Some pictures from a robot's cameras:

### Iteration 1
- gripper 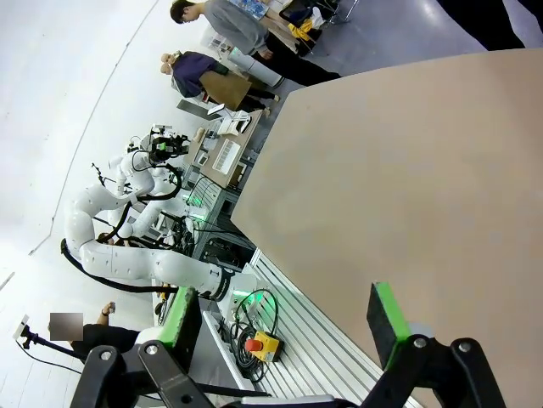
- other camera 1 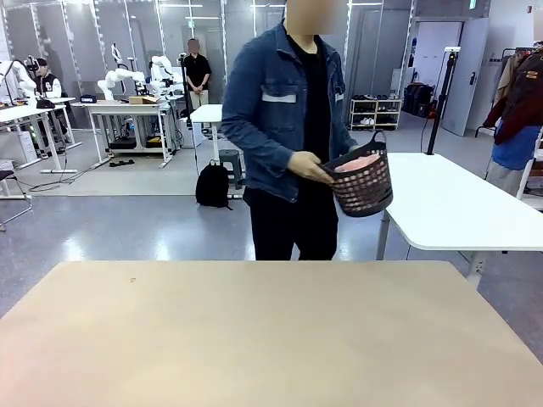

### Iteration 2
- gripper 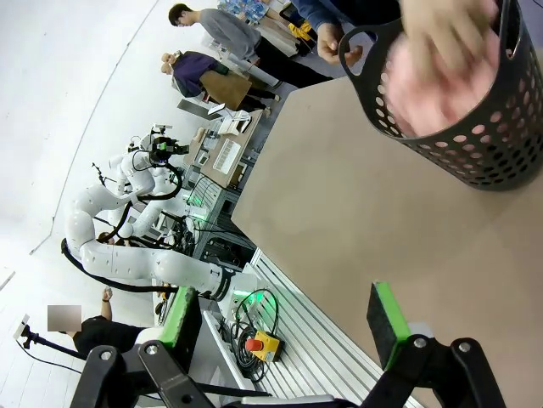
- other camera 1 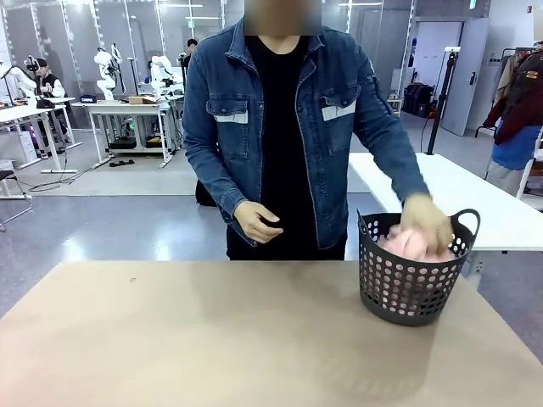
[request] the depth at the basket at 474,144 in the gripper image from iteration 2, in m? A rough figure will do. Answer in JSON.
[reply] {"result_m": 0.3}
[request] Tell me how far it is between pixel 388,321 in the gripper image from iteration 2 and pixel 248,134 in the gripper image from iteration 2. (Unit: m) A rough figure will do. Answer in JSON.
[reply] {"result_m": 2.0}
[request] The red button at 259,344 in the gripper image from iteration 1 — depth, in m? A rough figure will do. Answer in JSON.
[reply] {"result_m": 0.8}
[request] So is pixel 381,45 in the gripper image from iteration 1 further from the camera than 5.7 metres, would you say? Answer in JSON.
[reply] {"result": false}
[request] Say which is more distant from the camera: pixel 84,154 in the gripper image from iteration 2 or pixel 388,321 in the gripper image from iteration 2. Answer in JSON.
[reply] {"result": "pixel 84,154 in the gripper image from iteration 2"}
